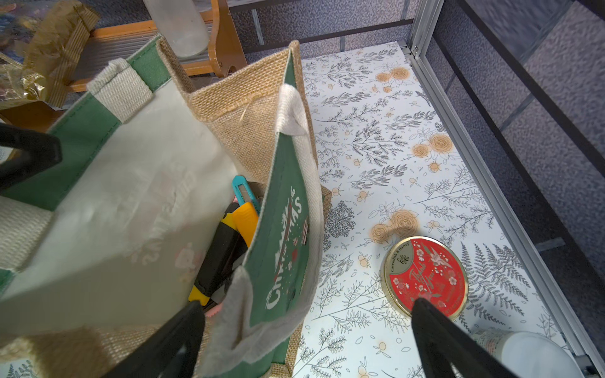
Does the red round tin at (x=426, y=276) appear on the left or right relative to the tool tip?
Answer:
right
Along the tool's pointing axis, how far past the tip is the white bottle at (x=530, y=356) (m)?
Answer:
0.056 meters
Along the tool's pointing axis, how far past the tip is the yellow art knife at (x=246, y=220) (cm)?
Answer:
19.8 centimeters
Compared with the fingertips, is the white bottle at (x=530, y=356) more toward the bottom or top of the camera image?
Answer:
bottom
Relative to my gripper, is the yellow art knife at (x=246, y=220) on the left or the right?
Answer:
left
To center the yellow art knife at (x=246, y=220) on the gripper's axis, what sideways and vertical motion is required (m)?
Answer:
0.089 meters left / 0.088 meters down
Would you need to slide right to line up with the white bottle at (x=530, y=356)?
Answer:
yes
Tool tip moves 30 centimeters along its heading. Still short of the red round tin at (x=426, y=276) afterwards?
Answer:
no
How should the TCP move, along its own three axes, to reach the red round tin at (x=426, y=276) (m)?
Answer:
0.153 meters right / 0.126 meters down / 0.136 meters forward
